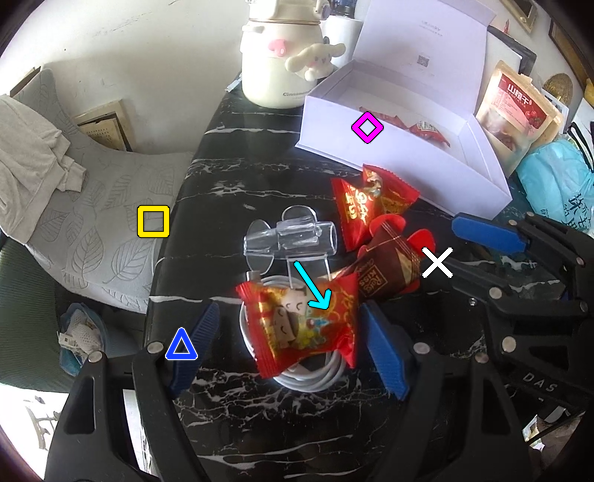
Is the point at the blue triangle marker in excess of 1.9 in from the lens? yes
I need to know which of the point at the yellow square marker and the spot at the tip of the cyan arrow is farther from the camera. the point at the yellow square marker
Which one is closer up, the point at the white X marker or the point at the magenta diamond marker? the point at the white X marker
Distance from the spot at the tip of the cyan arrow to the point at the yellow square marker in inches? about 20.9 in
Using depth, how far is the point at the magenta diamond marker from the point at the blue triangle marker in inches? about 7.8 in
